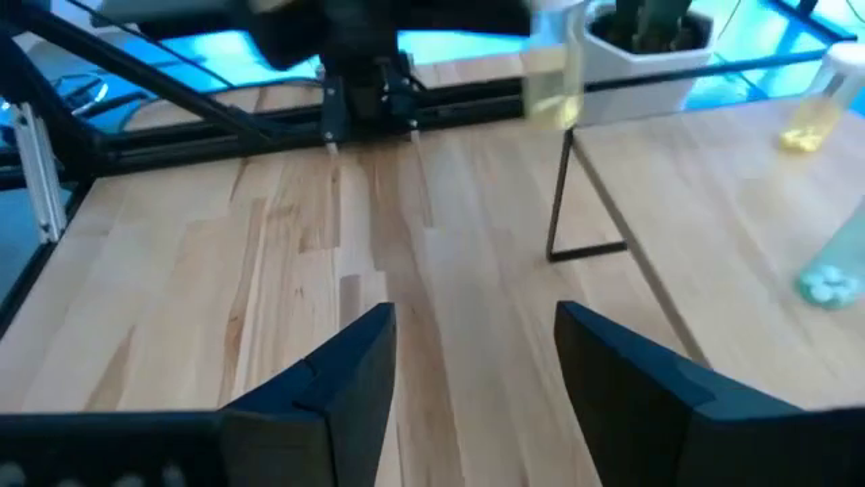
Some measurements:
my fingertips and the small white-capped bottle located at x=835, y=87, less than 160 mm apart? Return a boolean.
false
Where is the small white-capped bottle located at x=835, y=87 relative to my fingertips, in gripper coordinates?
216 mm to the right, 52 mm up and 171 mm forward
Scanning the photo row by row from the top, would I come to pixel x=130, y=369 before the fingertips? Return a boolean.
false
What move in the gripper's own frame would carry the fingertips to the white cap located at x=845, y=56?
213 mm to the right, 68 mm up and 168 mm forward
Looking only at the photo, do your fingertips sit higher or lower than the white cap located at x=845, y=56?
lower
